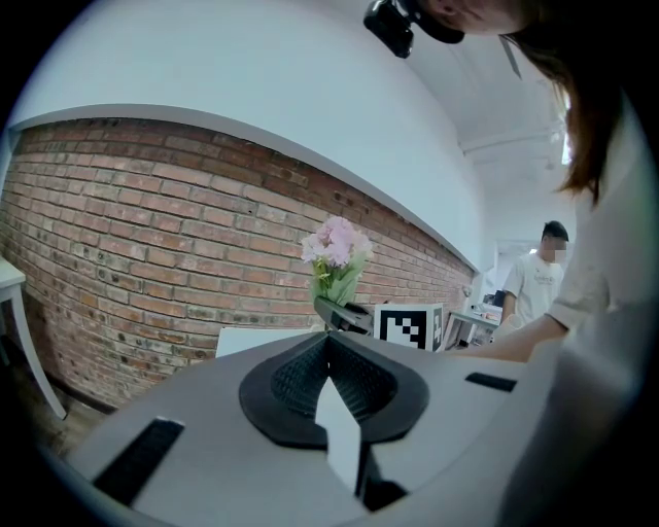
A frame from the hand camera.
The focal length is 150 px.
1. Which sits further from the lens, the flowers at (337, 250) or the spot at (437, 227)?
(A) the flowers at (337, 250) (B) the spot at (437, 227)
B
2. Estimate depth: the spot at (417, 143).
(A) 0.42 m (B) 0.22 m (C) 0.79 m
C
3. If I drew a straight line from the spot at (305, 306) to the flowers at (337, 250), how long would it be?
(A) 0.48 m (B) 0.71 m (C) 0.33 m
A
